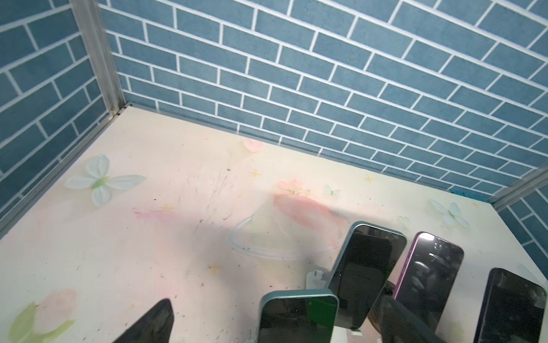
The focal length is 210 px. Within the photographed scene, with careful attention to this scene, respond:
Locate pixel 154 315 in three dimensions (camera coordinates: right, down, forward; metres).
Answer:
(-0.046, 0.052, 0.078)

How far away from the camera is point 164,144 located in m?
0.463

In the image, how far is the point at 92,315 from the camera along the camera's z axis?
251 millimetres

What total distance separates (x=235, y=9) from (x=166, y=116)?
27.7 cm

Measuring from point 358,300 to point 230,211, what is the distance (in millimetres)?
251

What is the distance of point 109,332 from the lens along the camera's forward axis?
0.803 ft

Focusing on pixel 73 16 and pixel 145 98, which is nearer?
pixel 73 16

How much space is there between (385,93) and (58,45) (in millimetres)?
650

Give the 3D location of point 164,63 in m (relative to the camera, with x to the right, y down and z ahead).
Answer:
(-0.249, -0.228, 0.486)

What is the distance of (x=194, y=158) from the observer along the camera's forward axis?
0.459 meters

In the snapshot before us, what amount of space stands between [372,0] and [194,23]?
33.9 cm

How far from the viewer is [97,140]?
16.69 inches

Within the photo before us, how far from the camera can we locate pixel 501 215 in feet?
2.202

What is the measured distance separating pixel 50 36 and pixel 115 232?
336 mm

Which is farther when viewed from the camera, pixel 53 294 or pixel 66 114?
pixel 66 114

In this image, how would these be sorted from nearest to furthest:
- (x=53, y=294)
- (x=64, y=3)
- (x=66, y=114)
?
(x=53, y=294) → (x=64, y=3) → (x=66, y=114)

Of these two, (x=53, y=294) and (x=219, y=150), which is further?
(x=219, y=150)

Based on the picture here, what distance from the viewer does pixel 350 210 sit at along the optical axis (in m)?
0.479

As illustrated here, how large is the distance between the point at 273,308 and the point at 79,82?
561 mm

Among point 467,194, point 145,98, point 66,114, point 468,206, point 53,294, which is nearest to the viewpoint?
point 53,294

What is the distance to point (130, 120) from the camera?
483mm

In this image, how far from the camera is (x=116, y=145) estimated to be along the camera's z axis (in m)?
0.428

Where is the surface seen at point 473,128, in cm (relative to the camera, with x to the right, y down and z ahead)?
(49.8, -9.8, 52.0)
